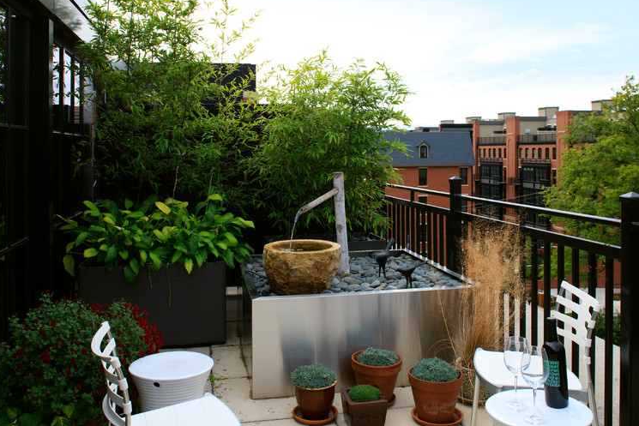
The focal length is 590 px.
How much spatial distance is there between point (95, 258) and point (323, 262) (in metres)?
1.58

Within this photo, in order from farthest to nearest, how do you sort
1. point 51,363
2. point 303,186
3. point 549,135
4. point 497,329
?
point 549,135, point 303,186, point 497,329, point 51,363

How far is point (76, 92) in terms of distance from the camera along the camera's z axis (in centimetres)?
445

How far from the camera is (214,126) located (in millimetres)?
4872

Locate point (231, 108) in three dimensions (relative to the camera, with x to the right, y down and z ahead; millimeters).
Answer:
(-793, -937, 5333)

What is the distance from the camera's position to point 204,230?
13.5ft

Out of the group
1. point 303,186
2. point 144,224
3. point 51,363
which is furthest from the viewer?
point 303,186

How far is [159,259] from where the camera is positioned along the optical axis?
3.75 metres

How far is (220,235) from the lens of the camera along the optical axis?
414 cm

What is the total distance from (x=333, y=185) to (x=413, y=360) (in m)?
1.80

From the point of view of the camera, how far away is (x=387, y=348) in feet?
11.1

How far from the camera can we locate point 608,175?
91.3 feet

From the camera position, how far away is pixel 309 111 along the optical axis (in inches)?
185

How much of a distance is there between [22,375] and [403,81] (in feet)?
11.3

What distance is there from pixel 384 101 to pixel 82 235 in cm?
246

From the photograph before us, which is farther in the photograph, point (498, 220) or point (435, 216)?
point (435, 216)

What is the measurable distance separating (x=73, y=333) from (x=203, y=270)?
1693mm

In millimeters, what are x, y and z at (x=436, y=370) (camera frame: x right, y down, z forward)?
(566, 767, 2868)

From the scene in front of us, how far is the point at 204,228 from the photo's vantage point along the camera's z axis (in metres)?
4.17

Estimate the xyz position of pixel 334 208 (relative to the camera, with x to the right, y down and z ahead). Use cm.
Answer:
(12, -3, 474)

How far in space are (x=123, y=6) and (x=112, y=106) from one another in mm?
744

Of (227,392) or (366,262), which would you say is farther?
(366,262)
